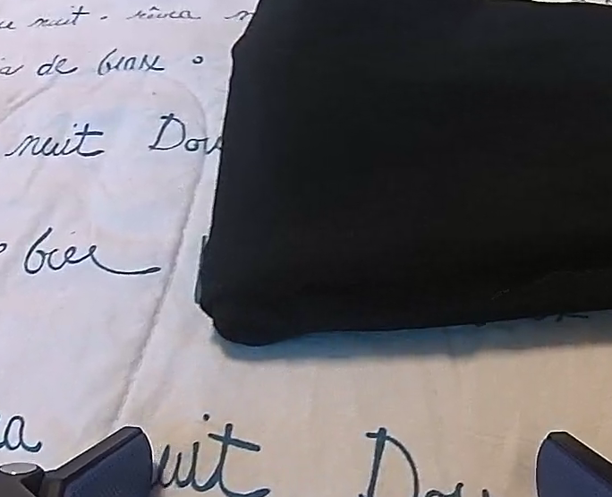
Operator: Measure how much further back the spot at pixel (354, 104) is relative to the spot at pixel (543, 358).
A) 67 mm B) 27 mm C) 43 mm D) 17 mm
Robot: C)
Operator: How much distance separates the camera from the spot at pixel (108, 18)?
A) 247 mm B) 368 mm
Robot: B)
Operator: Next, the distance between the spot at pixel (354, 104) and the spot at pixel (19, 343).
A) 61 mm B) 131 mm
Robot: B)
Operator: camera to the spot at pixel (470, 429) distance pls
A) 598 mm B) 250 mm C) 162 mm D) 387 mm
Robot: C)
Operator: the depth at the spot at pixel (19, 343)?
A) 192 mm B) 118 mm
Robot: A)
